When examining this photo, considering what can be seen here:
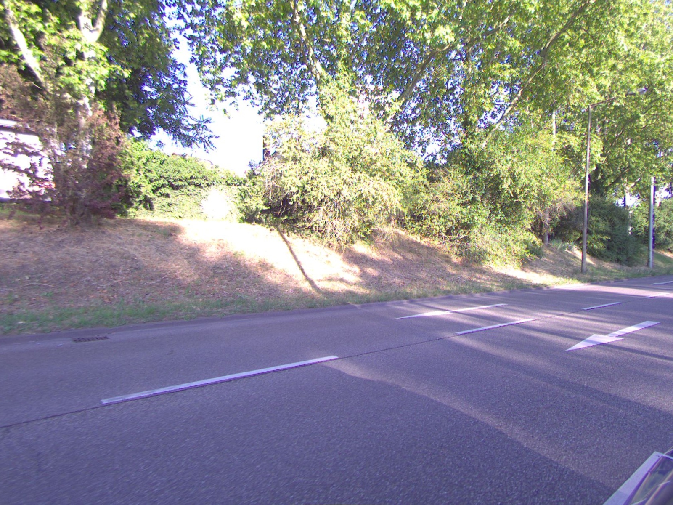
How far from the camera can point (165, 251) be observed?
12821mm

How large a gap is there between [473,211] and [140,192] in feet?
50.4

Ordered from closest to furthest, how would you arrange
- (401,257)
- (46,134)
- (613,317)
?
(613,317), (46,134), (401,257)

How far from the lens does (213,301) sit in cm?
988

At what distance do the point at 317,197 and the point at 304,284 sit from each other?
433 cm

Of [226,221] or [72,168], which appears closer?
[72,168]

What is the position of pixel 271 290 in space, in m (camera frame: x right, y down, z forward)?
(-1.88, 1.05, 12.04)

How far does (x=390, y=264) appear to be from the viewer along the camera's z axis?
55.9 ft

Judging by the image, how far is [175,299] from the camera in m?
9.90

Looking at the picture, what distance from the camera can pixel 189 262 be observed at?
41.6 ft

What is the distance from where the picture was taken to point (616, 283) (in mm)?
20749

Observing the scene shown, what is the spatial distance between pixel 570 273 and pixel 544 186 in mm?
5793

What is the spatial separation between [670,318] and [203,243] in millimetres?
13183

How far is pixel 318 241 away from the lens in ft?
56.5

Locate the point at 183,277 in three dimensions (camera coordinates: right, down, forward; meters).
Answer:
(-4.24, 0.66, 11.63)

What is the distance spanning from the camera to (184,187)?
19470 mm

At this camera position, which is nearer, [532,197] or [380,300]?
[380,300]

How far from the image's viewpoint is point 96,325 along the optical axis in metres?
7.59

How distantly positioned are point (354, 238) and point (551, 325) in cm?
1026

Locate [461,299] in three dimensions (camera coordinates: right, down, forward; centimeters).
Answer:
(395, 142, 1316)

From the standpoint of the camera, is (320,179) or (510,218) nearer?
(320,179)

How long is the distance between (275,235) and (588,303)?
11050 millimetres

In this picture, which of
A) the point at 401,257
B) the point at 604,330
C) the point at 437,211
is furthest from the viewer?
the point at 437,211
